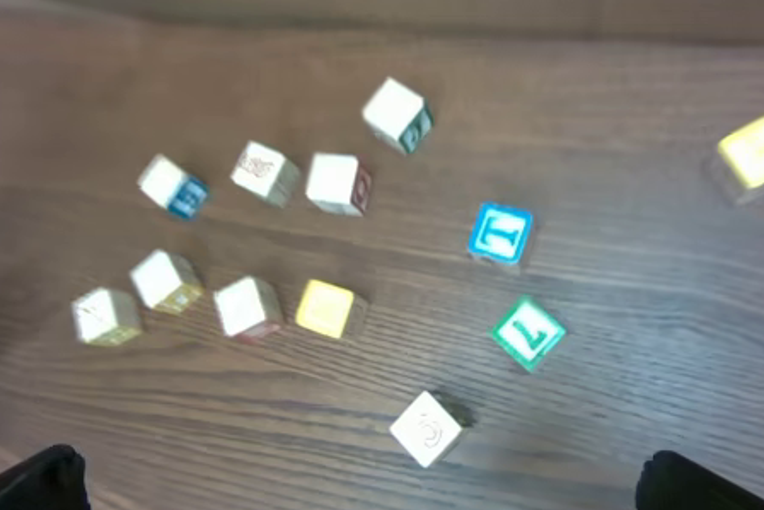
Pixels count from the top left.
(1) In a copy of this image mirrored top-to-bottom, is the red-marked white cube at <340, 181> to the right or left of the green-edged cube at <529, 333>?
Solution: left
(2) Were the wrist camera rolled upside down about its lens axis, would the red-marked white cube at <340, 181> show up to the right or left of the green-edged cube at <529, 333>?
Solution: right
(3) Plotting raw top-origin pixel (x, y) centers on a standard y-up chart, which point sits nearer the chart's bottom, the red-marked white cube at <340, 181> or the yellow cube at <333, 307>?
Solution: the red-marked white cube
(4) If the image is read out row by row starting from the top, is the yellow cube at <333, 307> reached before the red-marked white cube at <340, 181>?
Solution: no
